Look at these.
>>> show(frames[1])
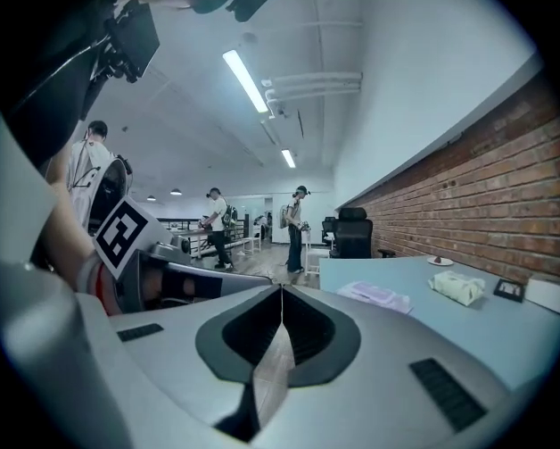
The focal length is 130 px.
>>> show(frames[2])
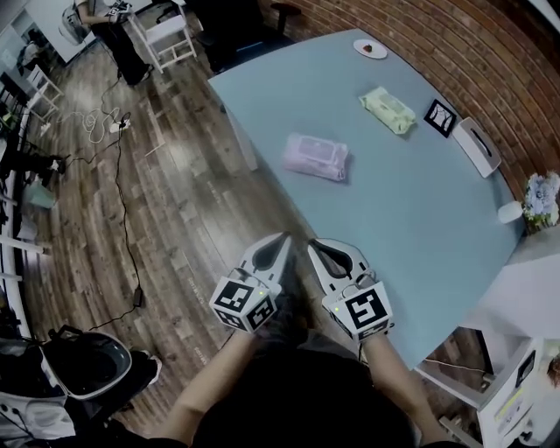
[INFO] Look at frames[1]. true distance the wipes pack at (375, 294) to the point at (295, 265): 2.30 m
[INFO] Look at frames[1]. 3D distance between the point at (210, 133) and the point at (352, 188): 3.52 m
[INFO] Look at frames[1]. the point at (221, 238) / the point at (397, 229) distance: 2.68 m
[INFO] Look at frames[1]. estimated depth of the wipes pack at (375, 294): 0.24 m
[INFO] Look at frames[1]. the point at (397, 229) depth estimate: 1.06 m
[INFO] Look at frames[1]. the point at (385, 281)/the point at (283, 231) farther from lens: the point at (283, 231)
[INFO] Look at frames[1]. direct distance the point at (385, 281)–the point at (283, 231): 4.42 m
